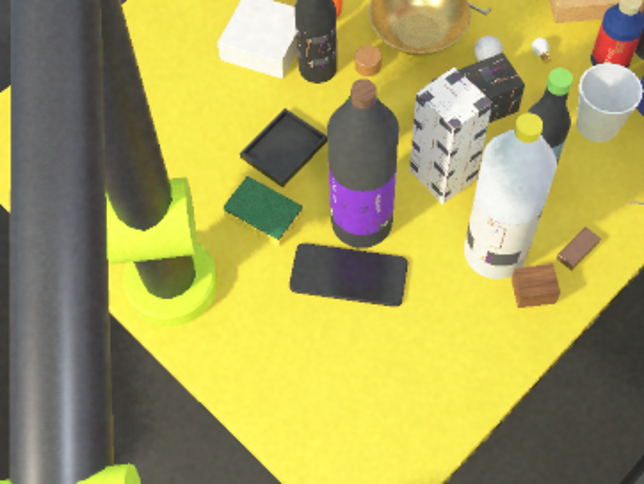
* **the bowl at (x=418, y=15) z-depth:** 1.60 meters
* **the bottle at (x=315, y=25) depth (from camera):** 1.43 meters
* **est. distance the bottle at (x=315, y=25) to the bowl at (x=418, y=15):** 0.24 meters
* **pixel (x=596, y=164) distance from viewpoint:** 1.46 meters
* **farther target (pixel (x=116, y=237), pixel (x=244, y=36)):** pixel (x=244, y=36)
